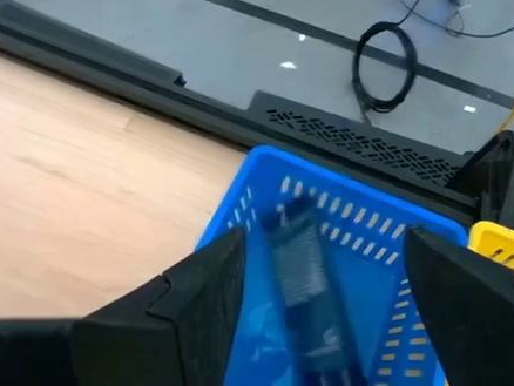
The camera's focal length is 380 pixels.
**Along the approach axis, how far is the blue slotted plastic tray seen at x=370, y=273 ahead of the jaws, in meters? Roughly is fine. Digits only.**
0.08

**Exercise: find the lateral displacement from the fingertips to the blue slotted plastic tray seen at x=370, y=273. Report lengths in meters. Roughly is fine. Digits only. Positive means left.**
-0.04

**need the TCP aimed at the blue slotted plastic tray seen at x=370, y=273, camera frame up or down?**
down

